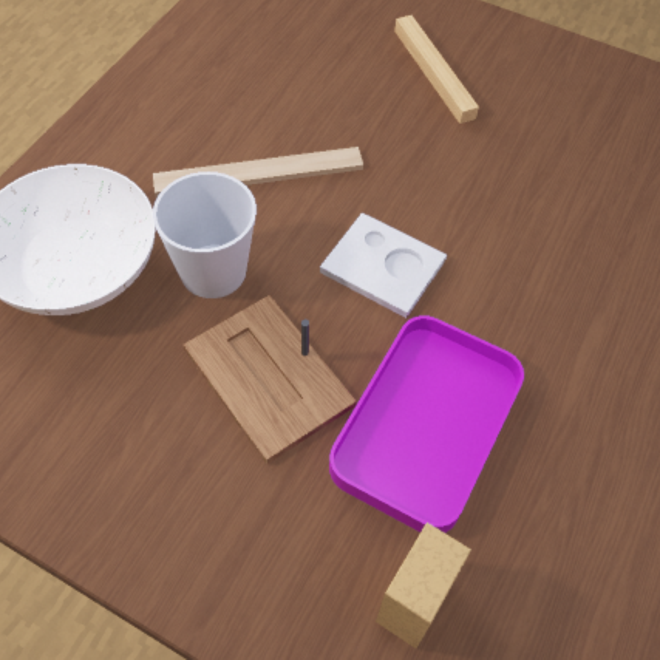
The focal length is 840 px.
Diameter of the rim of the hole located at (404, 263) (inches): 1.5
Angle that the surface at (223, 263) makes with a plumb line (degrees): 9
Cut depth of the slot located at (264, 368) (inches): 0.2
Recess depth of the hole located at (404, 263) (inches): 0.3
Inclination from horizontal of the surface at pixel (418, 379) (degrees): 0
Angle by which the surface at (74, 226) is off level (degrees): 2
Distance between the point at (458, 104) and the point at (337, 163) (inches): 6.2
